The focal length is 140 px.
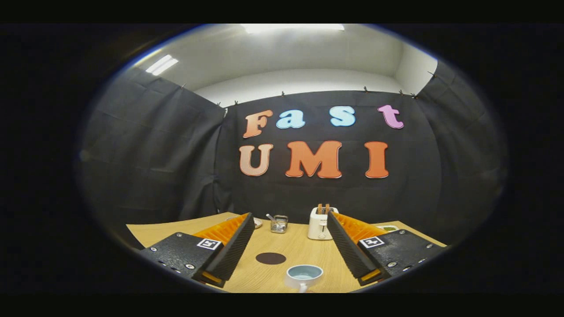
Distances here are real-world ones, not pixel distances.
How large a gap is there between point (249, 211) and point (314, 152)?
789mm

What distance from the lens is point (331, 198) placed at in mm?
945

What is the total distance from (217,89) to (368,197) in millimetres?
2808

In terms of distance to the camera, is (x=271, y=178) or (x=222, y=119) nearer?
(x=271, y=178)

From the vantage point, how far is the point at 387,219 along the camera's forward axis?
2.480 ft

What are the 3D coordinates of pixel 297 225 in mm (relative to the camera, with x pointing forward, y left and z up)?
(864, -81, -459)

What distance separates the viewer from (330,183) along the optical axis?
96.6 cm

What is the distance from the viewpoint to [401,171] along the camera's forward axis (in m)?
0.782

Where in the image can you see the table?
[176, 230]

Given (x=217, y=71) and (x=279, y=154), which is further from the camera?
(x=217, y=71)

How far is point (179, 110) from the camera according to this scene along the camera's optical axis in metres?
1.027

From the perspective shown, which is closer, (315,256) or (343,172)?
(315,256)

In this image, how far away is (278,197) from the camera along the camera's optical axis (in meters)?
1.101

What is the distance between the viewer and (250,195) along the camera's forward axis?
1207 mm

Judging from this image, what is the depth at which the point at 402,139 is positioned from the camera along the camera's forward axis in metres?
0.808

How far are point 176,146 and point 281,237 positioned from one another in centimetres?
121.8

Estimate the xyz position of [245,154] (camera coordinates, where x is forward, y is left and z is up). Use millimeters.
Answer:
(1299, 367, 108)

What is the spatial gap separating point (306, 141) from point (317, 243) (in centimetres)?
81.6
